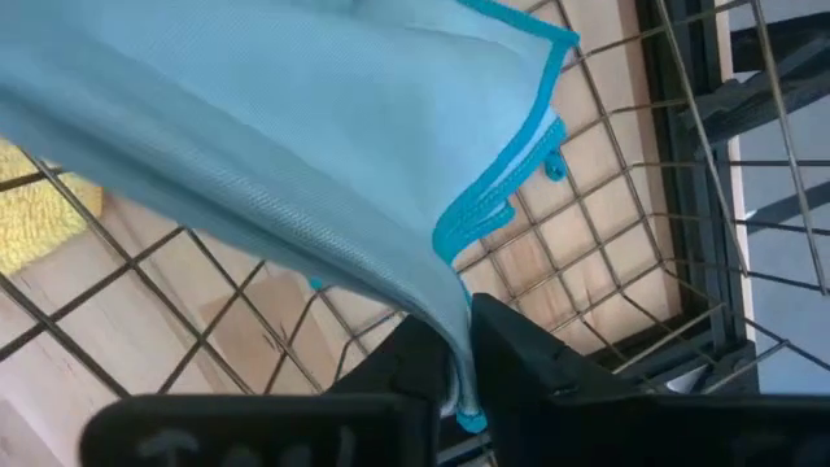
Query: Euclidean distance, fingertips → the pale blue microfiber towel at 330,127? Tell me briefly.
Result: 74 millimeters, roughly.
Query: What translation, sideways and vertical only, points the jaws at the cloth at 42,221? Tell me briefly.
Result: Slide 153 millimeters left and 6 millimeters up.
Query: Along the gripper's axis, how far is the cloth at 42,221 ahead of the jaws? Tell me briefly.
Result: Still 54 millimeters.
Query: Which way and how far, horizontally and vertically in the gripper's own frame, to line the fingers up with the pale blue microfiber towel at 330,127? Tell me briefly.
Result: It's 40 millimeters left and 40 millimeters up.
